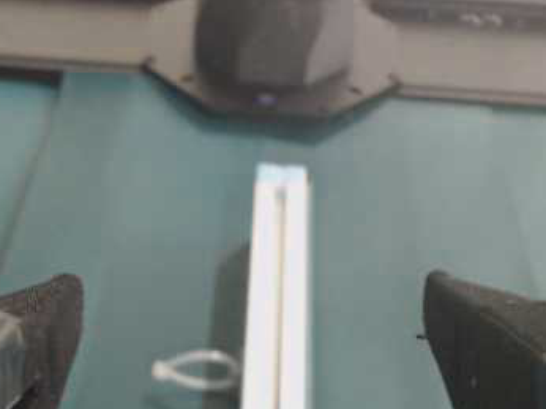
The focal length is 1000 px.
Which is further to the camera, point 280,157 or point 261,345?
point 280,157

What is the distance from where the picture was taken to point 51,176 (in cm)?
67.7

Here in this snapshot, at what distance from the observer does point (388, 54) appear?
81.0 cm

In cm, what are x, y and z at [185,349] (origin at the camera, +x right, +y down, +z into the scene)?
(-5.0, 8.2, 56.5)

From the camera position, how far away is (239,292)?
1.982 ft

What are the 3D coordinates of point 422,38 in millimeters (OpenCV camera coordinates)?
(127, -142, 867)

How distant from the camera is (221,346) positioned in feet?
1.86

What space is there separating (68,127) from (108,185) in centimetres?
7.5

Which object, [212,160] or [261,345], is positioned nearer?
[261,345]

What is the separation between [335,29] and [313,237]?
181 mm

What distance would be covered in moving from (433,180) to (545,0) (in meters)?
0.28

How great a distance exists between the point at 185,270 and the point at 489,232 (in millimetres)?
207

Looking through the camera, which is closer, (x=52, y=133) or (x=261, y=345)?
(x=261, y=345)

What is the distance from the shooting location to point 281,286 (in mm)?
591

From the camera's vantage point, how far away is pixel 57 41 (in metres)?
0.81

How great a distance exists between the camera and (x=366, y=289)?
2.023 feet

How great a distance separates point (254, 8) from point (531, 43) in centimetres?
28.0

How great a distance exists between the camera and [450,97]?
79.2 cm

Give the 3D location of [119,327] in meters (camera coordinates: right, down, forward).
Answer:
(-0.088, 0.071, 0.573)

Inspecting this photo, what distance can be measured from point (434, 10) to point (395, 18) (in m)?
0.04

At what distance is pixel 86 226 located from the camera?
2.097ft
